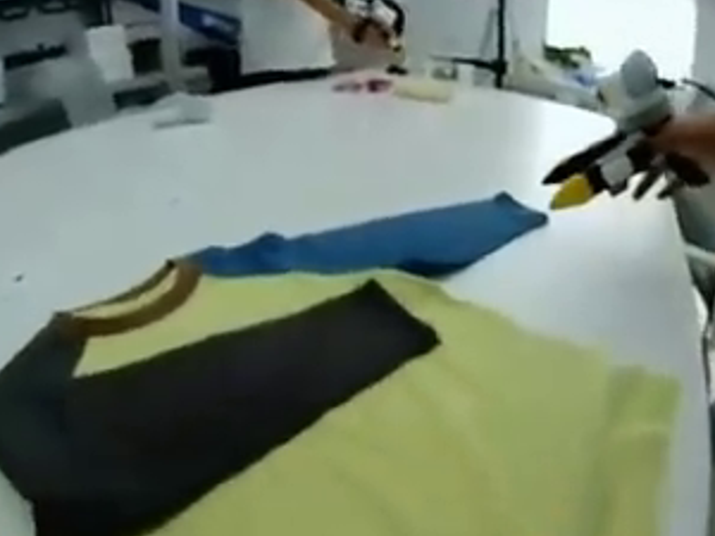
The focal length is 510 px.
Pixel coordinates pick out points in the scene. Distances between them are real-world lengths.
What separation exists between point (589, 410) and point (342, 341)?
0.183m

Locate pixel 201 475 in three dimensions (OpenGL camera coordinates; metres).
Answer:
(-0.078, -0.107, -0.236)

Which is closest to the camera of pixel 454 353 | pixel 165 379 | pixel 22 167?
pixel 165 379

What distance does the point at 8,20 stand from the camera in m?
2.003

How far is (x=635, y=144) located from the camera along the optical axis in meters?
0.450

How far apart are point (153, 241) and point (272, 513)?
0.341m

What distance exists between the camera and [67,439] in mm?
238

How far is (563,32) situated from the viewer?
480.6 centimetres

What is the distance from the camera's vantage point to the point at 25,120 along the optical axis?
204.3cm

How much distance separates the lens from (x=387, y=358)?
0.341 meters

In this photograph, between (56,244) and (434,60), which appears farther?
(434,60)

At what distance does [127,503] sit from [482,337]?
275mm

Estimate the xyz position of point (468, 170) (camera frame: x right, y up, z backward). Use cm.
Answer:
(17.7, 15.4, -77.9)

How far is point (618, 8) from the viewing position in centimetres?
444.4

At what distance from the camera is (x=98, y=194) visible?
61.0 centimetres

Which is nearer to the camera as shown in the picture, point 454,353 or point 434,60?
point 454,353

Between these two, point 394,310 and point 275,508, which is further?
point 394,310

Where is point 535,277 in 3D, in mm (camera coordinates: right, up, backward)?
(176, -6, -478)

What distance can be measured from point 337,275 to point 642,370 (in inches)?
10.71

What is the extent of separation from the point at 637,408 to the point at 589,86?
11.132 ft

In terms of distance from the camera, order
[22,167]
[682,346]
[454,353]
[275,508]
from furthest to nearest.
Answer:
[22,167] > [682,346] > [454,353] > [275,508]

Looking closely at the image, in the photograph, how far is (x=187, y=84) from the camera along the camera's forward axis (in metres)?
2.537

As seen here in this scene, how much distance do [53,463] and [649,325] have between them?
0.486 metres
